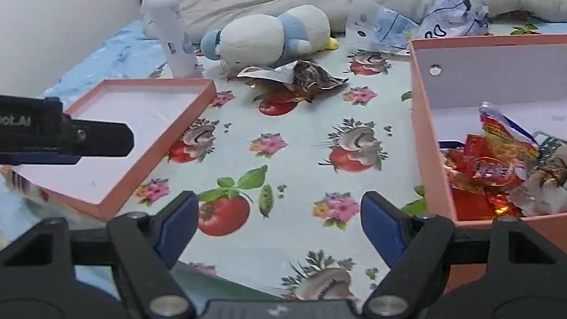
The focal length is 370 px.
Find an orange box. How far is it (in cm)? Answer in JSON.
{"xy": [560, 85], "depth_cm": 46.7}
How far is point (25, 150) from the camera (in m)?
0.127
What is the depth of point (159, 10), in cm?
65.5
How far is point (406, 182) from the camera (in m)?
0.430
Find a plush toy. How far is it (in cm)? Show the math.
Pixel: (258, 39)
Edges: (201, 51), (329, 29)
Apparent size = √((329 − 201)² + (51 − 29)²) = 130 px
Physical size ≈ 26.5 cm
Depth = focal length × physical size / apparent size = 370 × 26.5 / 130 = 75.4 cm
